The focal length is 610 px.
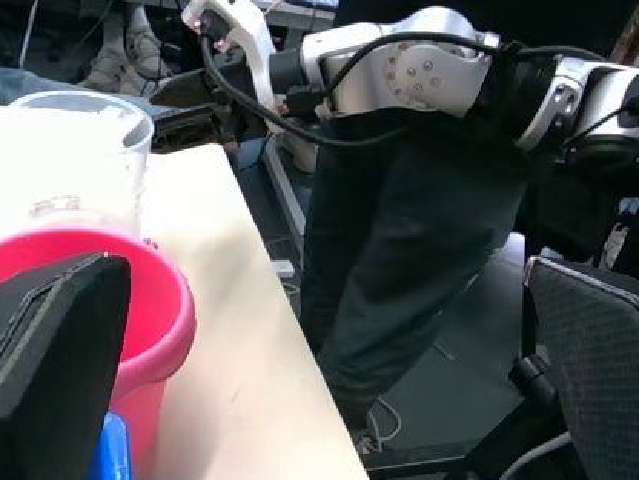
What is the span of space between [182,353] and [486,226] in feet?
1.861

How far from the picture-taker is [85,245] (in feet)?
1.026

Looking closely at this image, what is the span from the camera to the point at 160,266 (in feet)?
0.987

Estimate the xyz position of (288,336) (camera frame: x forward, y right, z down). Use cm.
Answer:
(40.6, -2.2, 6.5)

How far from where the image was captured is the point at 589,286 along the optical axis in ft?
0.272

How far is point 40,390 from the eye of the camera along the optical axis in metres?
0.062

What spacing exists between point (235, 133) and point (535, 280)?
36.0cm

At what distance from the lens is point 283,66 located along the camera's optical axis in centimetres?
39.8

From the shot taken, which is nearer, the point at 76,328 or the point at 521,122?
the point at 76,328

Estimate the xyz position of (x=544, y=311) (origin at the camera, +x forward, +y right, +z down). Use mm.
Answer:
(95, 36, 11)

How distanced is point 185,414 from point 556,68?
0.306 m

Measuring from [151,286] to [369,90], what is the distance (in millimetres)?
194

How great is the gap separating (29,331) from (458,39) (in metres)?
0.351

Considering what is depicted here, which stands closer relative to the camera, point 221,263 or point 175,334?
point 175,334

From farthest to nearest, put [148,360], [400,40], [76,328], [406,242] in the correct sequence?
[406,242] > [400,40] > [148,360] > [76,328]

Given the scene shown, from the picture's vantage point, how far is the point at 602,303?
0.260 feet

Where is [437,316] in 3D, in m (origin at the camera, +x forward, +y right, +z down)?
(0.873, 0.170, 0.111)

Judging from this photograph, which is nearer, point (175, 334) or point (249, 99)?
point (175, 334)

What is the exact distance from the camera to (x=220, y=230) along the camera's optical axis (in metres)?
0.463

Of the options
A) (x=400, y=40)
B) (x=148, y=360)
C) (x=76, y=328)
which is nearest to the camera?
(x=76, y=328)

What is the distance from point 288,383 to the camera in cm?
37.4

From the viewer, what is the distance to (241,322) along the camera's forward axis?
1.339 ft

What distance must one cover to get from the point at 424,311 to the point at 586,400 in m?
0.793
